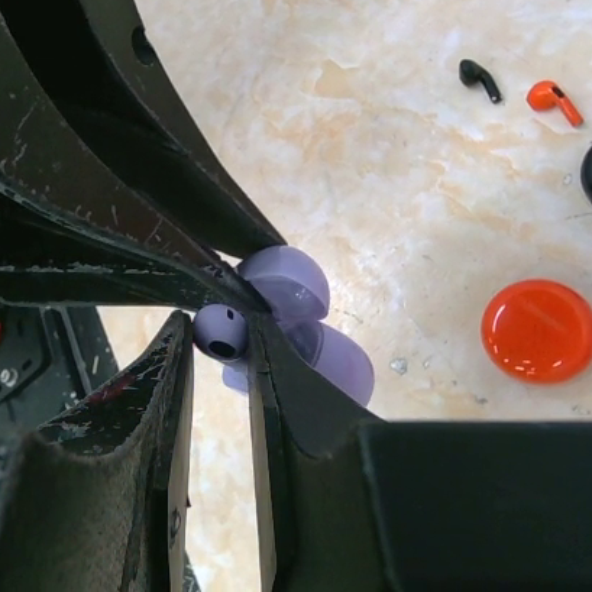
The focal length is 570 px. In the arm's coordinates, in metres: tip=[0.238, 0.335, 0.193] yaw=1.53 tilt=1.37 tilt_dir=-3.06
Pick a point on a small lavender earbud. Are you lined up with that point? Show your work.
Small lavender earbud: at (220, 327)
Spot straight below the gripper: (227, 326)
Gap right in the image ≈ 0.004 m
Gap up in the image ≈ -0.004 m
Image right, in the arm's axes = (cos(yaw), sin(yaw)) = (cos(1.53), sin(1.53)) = (0.041, 0.999)
Image up, in the arm's axes = (-sin(yaw), cos(yaw)) = (-0.999, 0.041)
Move = gap right * image right + gap up * image up = 0.004 * (0.041, 0.999) + (-0.004) * (-0.999, 0.041) = (0.004, 0.004) m
Target = tip + move = (0.238, 0.335) + (0.004, 0.004) = (0.242, 0.339) m
Distance to move = sqrt(0.004^2 + 0.004^2) = 0.006 m
Lined up (within 0.02 m)? 0.006 < 0.02, so yes
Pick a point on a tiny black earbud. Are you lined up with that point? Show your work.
Tiny black earbud: at (471, 74)
Spot straight below the gripper: (227, 326)
Gap right in the image ≈ 0.068 m
Gap up in the image ≈ 0.191 m
Image right, in the arm's axes = (cos(yaw), sin(yaw)) = (cos(1.53), sin(1.53)) = (0.041, 0.999)
Image up, in the arm's axes = (-sin(yaw), cos(yaw)) = (-0.999, 0.041)
Move = gap right * image right + gap up * image up = 0.068 * (0.041, 0.999) + 0.191 * (-0.999, 0.041) = (-0.188, 0.076) m
Target = tip + move = (0.238, 0.335) + (-0.188, 0.076) = (0.050, 0.411) m
Distance to move = sqrt((-0.188)^2 + 0.076^2) = 0.203 m
Lined up (within 0.02 m)? 0.203 >= 0.02, so no
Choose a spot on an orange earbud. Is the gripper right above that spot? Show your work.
Orange earbud: at (546, 96)
Spot straight below the gripper: (227, 326)
Gap right in the image ≈ 0.102 m
Gap up in the image ≈ 0.160 m
Image right, in the arm's axes = (cos(yaw), sin(yaw)) = (cos(1.53), sin(1.53)) = (0.041, 0.999)
Image up, in the arm's axes = (-sin(yaw), cos(yaw)) = (-0.999, 0.041)
Move = gap right * image right + gap up * image up = 0.102 * (0.041, 0.999) + 0.160 * (-0.999, 0.041) = (-0.156, 0.108) m
Target = tip + move = (0.238, 0.335) + (-0.156, 0.108) = (0.082, 0.443) m
Distance to move = sqrt((-0.156)^2 + 0.108^2) = 0.190 m
Lined up (within 0.02 m)? 0.190 >= 0.02, so no
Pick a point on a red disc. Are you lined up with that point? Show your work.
Red disc: at (539, 330)
Spot straight below the gripper: (227, 326)
Gap right in the image ≈ 0.072 m
Gap up in the image ≈ 0.033 m
Image right, in the arm's axes = (cos(yaw), sin(yaw)) = (cos(1.53), sin(1.53)) = (0.041, 0.999)
Image up, in the arm's axes = (-sin(yaw), cos(yaw)) = (-0.999, 0.041)
Move = gap right * image right + gap up * image up = 0.072 * (0.041, 0.999) + 0.033 * (-0.999, 0.041) = (-0.030, 0.073) m
Target = tip + move = (0.238, 0.335) + (-0.030, 0.073) = (0.208, 0.408) m
Distance to move = sqrt((-0.030)^2 + 0.073^2) = 0.079 m
Lined up (within 0.02 m)? 0.079 >= 0.02, so no
